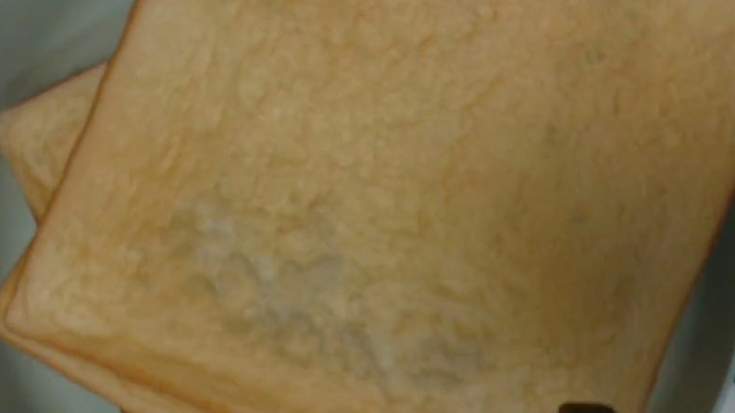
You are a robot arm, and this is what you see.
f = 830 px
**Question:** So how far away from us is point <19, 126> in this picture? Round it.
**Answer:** 20 cm.

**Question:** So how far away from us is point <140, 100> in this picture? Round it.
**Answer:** 16 cm.

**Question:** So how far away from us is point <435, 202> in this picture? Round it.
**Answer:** 15 cm.

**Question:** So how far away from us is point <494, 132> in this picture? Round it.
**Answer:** 15 cm.

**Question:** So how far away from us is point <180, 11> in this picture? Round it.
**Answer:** 16 cm.

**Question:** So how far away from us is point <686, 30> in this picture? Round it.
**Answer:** 15 cm.

